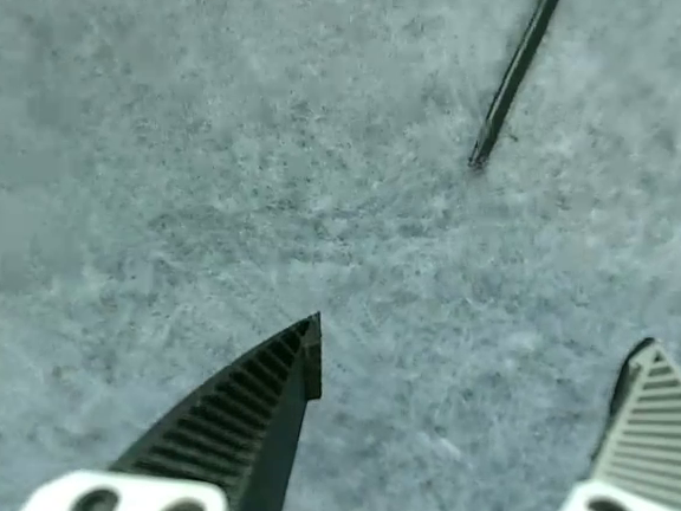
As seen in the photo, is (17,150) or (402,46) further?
(17,150)

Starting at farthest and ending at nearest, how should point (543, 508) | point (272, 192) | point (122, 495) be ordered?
point (272, 192) → point (543, 508) → point (122, 495)

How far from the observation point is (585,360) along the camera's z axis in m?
0.12

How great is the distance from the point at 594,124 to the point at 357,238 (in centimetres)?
6.4

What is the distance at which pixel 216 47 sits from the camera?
0.501 feet

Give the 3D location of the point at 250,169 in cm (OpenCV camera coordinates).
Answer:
(-2.5, -2.3, 14.6)

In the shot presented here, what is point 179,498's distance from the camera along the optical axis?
73 mm

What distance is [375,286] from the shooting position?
0.14 meters

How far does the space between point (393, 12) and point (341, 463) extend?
118 mm

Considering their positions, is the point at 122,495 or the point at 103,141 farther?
the point at 103,141

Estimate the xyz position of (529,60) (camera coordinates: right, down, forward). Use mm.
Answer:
(47, -49, 134)

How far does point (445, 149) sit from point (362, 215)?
0.03 m

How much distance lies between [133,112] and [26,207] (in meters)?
0.04

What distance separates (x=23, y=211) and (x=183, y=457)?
11.1cm

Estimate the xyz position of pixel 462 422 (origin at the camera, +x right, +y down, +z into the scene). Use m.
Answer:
(0.029, 0.040, 0.128)

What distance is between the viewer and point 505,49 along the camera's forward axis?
0.14 metres

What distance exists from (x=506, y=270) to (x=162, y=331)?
0.09 meters

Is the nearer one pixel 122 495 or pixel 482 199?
pixel 122 495

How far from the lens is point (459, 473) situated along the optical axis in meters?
0.13

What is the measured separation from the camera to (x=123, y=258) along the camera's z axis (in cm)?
15.1

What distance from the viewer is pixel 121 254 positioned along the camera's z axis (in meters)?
0.15

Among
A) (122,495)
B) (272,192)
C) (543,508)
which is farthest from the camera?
(272,192)

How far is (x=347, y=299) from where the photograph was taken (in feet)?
0.45
